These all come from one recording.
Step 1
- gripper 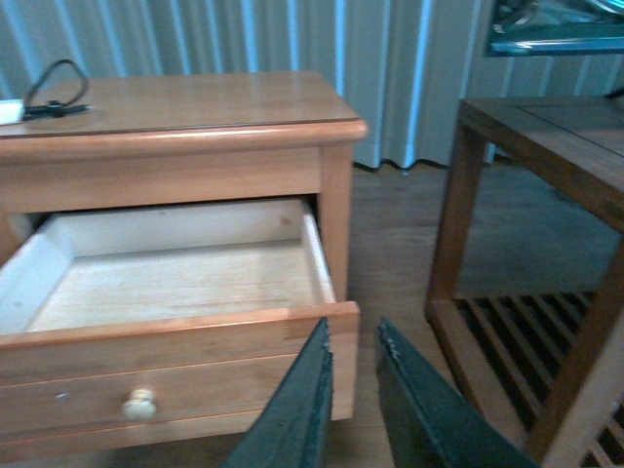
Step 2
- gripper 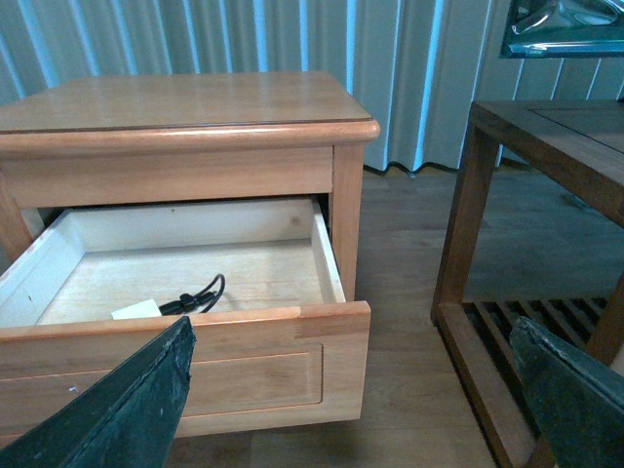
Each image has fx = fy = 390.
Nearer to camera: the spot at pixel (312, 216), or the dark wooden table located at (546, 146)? the dark wooden table located at (546, 146)
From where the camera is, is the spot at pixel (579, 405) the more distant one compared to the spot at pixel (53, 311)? no
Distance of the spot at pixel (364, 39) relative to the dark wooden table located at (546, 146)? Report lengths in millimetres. 1113 mm
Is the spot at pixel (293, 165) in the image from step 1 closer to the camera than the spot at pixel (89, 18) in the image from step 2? yes
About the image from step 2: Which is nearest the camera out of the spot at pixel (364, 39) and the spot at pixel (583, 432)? the spot at pixel (583, 432)
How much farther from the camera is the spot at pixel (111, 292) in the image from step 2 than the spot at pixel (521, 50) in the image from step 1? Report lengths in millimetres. 94 mm
